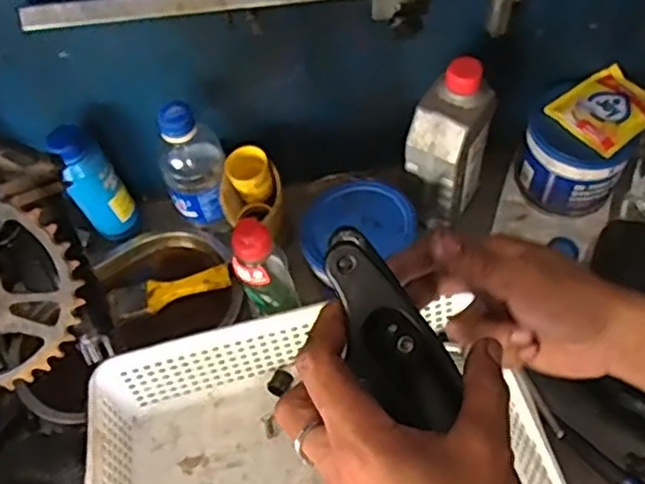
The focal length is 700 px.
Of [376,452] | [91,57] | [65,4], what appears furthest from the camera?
[91,57]

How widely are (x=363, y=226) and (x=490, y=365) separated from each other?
0.313m

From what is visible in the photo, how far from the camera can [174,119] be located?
0.619 meters

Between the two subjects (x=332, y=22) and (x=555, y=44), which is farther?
(x=555, y=44)

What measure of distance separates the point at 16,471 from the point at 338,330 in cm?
34.8

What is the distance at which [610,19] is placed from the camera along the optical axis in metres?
0.635

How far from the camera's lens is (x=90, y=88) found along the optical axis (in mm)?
637

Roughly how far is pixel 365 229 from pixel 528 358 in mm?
221

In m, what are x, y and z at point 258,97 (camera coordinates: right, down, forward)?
(-0.061, -0.140, 0.680)

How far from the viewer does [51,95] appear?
63.3cm

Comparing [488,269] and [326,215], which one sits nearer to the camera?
[488,269]

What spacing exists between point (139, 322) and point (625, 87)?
53.3cm

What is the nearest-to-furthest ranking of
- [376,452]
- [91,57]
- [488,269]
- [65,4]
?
[376,452] → [488,269] → [65,4] → [91,57]

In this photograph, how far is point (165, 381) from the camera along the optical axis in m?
0.626

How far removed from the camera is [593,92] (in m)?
0.675

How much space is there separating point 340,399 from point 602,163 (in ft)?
1.462

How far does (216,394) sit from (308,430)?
1.079ft

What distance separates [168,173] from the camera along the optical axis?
0.658 metres

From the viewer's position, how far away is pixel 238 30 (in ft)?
1.922

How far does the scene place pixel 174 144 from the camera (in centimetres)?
63.1

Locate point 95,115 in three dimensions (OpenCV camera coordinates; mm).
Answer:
(-212, -118, 662)

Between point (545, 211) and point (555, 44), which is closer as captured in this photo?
point (555, 44)

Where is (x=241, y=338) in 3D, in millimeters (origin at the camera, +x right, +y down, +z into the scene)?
(-69, 82, 604)
